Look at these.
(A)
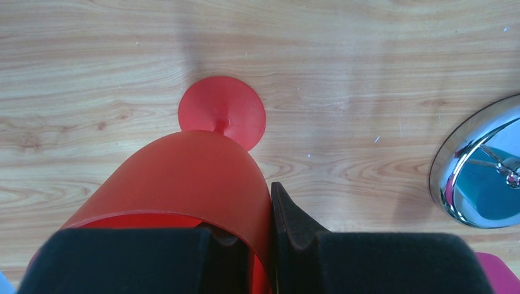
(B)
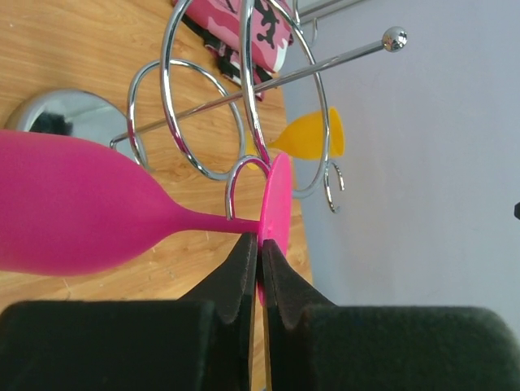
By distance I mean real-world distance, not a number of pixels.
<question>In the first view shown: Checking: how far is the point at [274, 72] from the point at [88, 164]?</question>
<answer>About 19.1 cm.</answer>
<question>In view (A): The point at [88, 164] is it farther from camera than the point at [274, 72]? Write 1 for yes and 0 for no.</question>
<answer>1</answer>
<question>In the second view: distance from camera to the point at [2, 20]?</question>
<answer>Looks like 30.4 cm.</answer>
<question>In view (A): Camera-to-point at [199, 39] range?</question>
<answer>Roughly 19.7 cm from the viewpoint.</answer>
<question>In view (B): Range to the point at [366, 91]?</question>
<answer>The depth is 80.1 cm.</answer>
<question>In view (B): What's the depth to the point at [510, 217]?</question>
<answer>Maybe 68.9 cm.</answer>
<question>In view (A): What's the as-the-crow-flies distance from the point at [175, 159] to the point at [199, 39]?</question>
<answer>I get 13.7 cm.</answer>
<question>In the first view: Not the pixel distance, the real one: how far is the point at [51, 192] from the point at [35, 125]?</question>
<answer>Straight line: 7.4 cm.</answer>
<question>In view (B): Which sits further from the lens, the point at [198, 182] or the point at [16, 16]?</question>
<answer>The point at [198, 182], I'd say.</answer>
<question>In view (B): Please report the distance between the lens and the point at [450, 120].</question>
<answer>Estimated at 72.6 cm.</answer>
